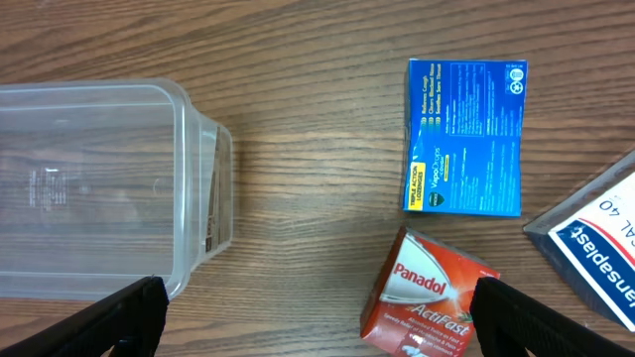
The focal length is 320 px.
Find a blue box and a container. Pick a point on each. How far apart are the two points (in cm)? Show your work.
Blue box: at (466, 93), depth ~ 23.0 cm
Container: at (115, 157), depth ~ 30.4 cm
Difference in the image plane ~ 30.1 cm
Depth difference = 30.4 - 23.0 = 7.4 cm
Total distance = sqrt(difference in the image plane**2 + depth difference**2) = sqrt(30.1**2 + 7.4**2) = 31.0 cm
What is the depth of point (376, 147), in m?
0.268
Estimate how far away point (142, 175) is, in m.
0.299
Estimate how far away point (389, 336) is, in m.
0.230
